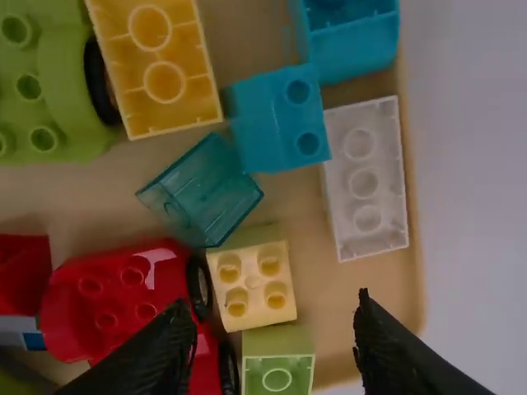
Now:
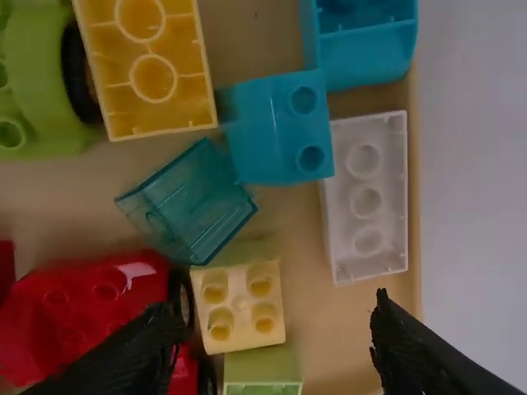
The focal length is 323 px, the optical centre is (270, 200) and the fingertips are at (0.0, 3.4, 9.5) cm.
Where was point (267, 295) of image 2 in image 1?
[277, 275]
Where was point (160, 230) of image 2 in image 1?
[177, 218]
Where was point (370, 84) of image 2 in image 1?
[361, 73]
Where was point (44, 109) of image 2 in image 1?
[72, 116]
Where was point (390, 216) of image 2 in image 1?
[388, 196]
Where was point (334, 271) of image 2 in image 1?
[338, 251]
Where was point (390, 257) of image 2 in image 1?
[391, 234]
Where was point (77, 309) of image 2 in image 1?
[108, 293]
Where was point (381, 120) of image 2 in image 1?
[373, 106]
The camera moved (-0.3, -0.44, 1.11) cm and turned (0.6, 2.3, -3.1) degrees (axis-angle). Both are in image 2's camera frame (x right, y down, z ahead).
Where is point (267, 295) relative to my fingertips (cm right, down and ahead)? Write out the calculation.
Same point in image 1: (277, 275)
Lens distortion: small, but the point shifts too little to triangulate reliably
Estimated depth ≈ 12.2 cm
Right of the camera = (x - centre x) · depth / focal length = (267 - 270) · 12.2 / 323 = -0.1 cm
Down from the camera = (y - centre y) · depth / focal length = (295 - 200) · 12.2 / 323 = 3.6 cm
Offset = (right, down, depth) - fingertips = (-0.1, 3.6, 12.2) - (0.0, 3.4, 9.5) = (-0.1, 0.2, 2.7) cm
Would the fingertips close on that exact spot? no
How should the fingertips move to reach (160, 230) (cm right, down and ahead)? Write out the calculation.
Same point in image 1: (177, 218)
Lens distortion: small
With the camera's turn undone = (177, 218) rotated by (-0.6, -2.3, 3.1) degrees = (162, 216)
Disparity in y = 216 - 230 = -14 px
Pixels from centre = 216 - 200 = 16 px
Depth = (focal length · move down - pixels from centre · move ahead) / disparity = (323 · (-0.44) - 16 · 1.11) / (-14) = (-142.12 - 17.76) / (-14) = -159.88 / (-14) = 11.4 cm
Right of the camera = (x - centre x) · depth / focal length = (160 - 270) · 11.4 / 323 = -3.9 cm
Down from the camera = (y - centre y) · depth / focal length = (230 - 200) · 11.4 / 323 = 1.1 cm
Offset = (right, down, depth) - fingertips = (-3.9, 1.1, 11.4) - (0.0, 3.4, 9.5) = (-3.9, -2.3, 1.9) cm
Would the fingertips close on that exact spot? no
